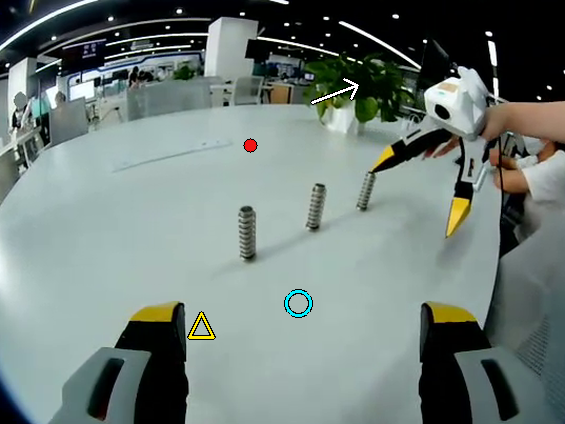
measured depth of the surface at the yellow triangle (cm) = 15.1
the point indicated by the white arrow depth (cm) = 55.1
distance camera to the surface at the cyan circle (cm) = 17.8
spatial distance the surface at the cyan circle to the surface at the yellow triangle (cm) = 8.3
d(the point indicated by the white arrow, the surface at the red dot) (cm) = 36.3
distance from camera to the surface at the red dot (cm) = 50.8
